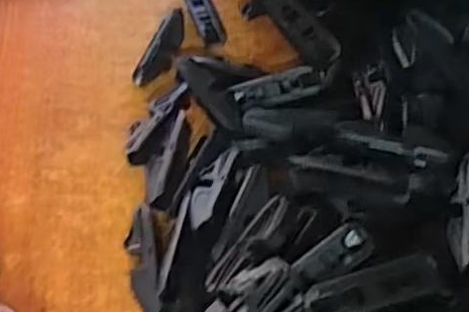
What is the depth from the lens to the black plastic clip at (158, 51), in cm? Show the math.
Edge pixels: (182, 9), (139, 86)
Physical size parallel to the image plane ≈ 7.0 cm
Size in pixels = √((182 - 139)² + (86 - 9)²) = 88 px
Focal length ≈ 610 px
Depth = focal length × physical size / size in pixels = 610 × 7.0 / 88 = 48.5 cm
